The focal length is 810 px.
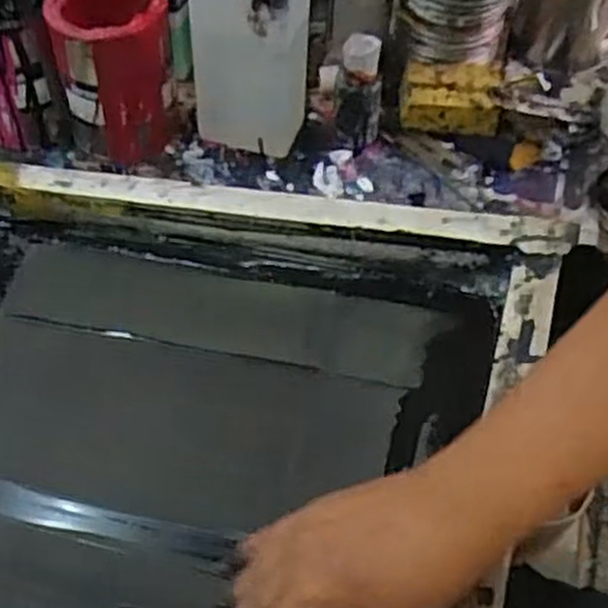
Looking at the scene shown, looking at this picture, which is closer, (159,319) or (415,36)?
(159,319)

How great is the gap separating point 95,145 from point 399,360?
399 mm

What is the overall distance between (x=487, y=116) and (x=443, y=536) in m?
0.53

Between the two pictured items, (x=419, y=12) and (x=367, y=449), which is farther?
(x=419, y=12)

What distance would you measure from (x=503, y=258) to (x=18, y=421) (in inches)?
15.61

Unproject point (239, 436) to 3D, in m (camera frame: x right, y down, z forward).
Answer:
(-0.049, 0.099, 0.597)

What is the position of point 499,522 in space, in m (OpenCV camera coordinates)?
(0.093, 0.105, 0.392)

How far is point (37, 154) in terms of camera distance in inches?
32.80

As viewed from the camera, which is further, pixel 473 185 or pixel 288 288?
pixel 473 185

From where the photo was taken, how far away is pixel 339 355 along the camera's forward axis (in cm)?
61.9

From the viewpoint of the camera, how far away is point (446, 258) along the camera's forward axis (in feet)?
2.12

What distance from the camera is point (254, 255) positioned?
70.6 centimetres

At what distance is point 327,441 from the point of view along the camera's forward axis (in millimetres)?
588

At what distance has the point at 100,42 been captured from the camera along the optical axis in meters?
0.71

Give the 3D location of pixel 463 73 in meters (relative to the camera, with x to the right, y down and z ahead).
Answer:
(0.154, -0.224, 0.826)

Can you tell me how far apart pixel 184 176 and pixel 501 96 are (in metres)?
0.32

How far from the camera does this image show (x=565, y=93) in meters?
0.86

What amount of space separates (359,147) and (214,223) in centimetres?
19.7

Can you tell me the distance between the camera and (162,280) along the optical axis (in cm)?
68.5

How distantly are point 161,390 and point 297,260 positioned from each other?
16.1 cm

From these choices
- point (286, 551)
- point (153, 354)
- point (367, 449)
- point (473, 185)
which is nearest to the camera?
point (286, 551)

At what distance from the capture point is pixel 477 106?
817 mm

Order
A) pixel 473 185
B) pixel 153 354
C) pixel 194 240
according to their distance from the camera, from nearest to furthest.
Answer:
1. pixel 153 354
2. pixel 194 240
3. pixel 473 185
